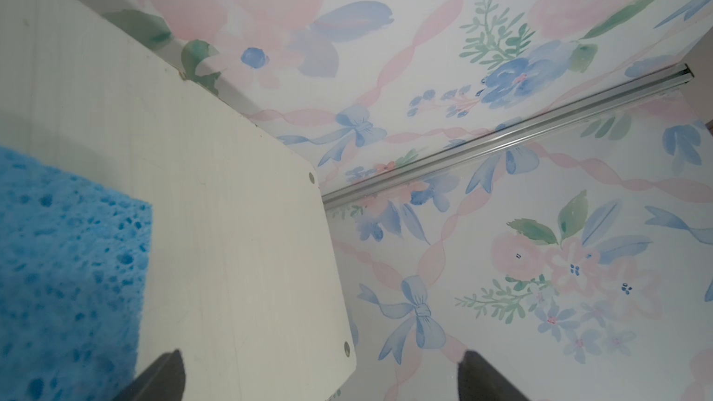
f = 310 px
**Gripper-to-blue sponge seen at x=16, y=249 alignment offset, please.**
Left: 7.4 cm / up: 4.1 cm

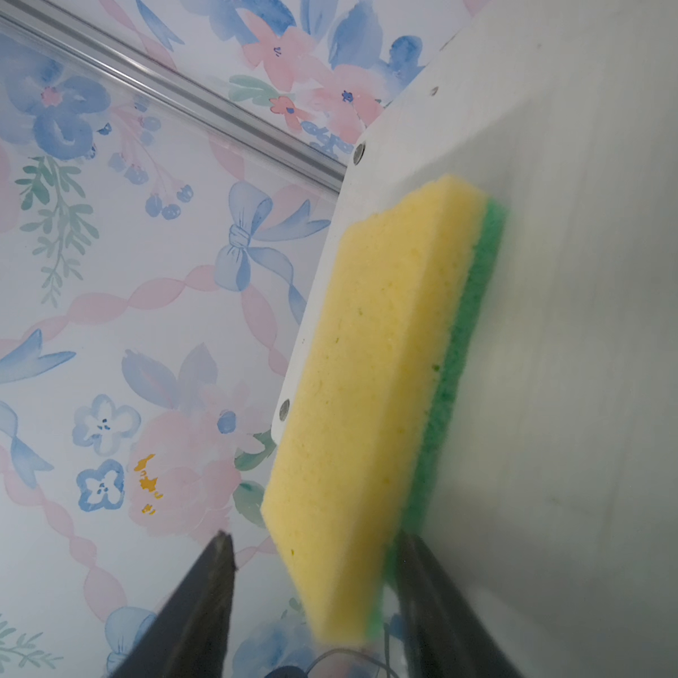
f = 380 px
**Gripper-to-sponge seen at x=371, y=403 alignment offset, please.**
Right: 1.7 cm / up: 2.3 cm

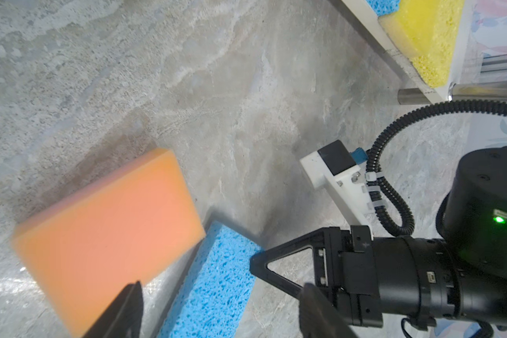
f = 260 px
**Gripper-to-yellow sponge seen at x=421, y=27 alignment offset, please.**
Right: 20.2 cm / up: 6.9 cm

